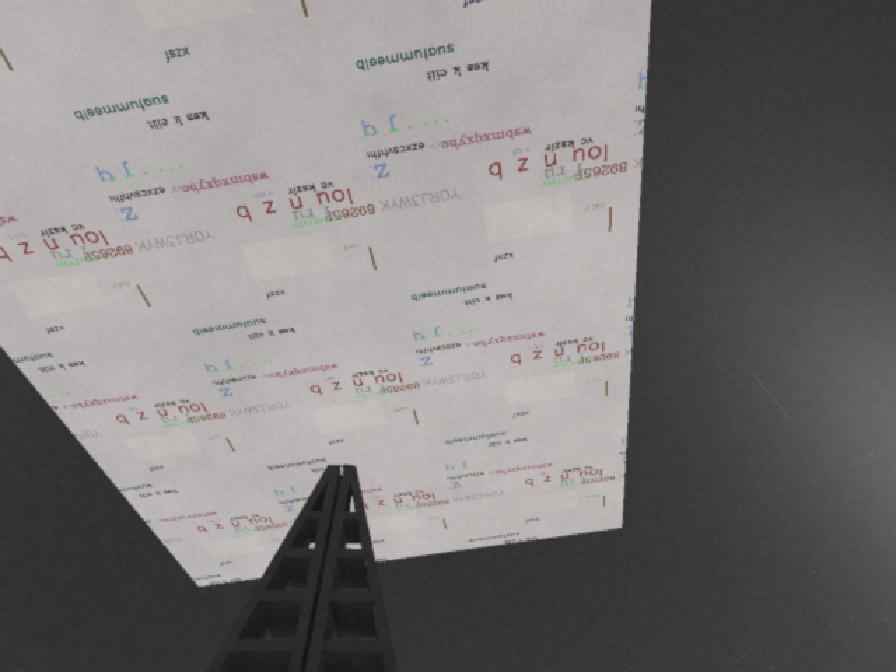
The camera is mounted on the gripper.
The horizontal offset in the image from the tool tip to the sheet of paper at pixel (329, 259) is 0.012 meters left.
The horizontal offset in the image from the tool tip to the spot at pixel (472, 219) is 0.032 meters right.
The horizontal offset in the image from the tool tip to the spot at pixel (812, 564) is 0.221 meters right.
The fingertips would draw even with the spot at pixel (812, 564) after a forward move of 0.086 meters.
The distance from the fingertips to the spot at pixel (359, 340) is 0.078 meters.
